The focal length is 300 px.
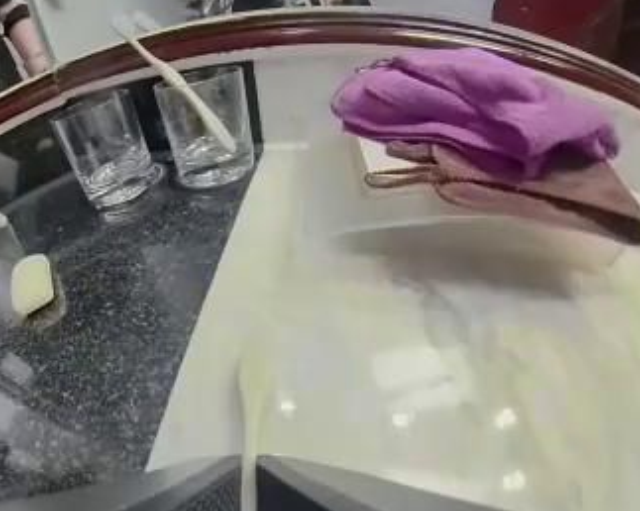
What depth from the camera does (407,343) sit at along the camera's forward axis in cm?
14.9

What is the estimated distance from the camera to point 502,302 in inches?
6.83

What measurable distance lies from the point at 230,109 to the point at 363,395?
0.235 m

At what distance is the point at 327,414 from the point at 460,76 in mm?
203

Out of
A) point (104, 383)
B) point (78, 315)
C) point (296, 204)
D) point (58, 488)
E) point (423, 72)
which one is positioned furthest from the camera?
point (296, 204)

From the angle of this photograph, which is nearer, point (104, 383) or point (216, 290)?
point (104, 383)

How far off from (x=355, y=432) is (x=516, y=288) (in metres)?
0.142

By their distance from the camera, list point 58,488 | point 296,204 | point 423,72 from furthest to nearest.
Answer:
point 296,204
point 423,72
point 58,488

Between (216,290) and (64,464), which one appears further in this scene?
(216,290)

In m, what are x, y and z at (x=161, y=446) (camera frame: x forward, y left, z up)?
(0.099, 0.066, -0.082)

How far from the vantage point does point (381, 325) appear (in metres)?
0.157

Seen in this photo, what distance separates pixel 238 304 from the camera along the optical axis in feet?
0.533

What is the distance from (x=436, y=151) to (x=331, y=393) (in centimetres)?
14.3

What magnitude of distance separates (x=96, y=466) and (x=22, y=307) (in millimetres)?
131

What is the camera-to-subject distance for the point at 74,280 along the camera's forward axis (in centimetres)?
17.1

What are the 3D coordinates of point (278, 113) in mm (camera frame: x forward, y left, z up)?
(303, 39, 150)

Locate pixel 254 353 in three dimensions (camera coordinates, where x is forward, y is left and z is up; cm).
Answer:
(13.9, 3.1, -4.9)

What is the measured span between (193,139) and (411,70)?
176 millimetres

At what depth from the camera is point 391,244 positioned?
20.7cm

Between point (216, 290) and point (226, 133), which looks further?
point (226, 133)

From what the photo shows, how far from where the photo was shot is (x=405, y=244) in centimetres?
20.7

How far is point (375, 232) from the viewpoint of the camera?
216mm

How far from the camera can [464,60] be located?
0.182 metres
